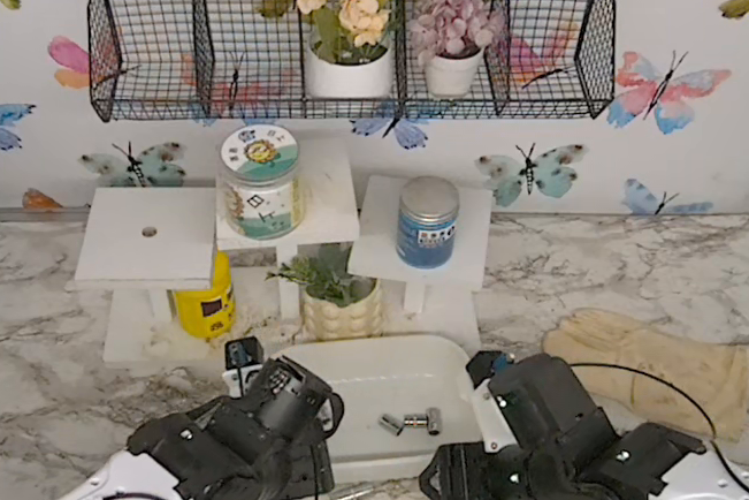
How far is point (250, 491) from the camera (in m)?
0.619
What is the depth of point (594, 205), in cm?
125.4
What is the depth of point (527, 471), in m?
0.721
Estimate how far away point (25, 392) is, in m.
1.057
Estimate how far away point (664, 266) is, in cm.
118.0
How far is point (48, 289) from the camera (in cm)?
116.1
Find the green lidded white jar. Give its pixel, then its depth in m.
(260, 163), 0.841 m
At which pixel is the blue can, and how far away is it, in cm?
(426, 213), 90.6 cm
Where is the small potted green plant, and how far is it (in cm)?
(333, 307), 100.8 cm
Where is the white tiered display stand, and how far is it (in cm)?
(142, 245), 99.1 cm
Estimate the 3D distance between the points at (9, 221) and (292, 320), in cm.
46.9
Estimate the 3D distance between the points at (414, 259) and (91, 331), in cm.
43.6
